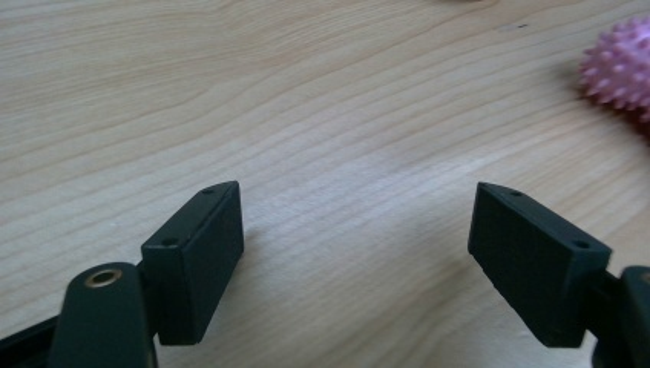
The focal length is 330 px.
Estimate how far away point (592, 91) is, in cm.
13.6
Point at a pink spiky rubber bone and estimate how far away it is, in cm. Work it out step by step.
Pixel: (615, 66)
Endpoints: (615, 25), (615, 108)
Apparent span = 108 - 25 = 83 px
Actual span ~ 3.2 cm
Distance = focal length * actual span / apparent span = 330 * 3.2 / 83 = 12.7 cm
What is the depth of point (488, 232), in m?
0.086
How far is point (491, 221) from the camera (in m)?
0.085
